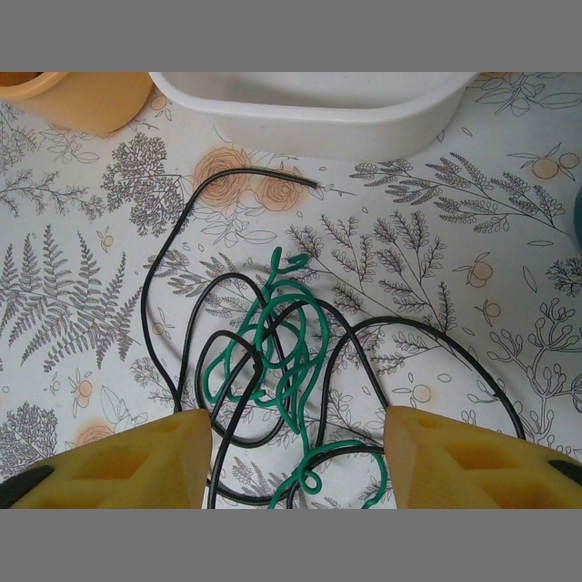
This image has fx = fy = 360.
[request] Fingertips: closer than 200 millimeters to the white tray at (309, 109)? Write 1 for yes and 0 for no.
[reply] 1
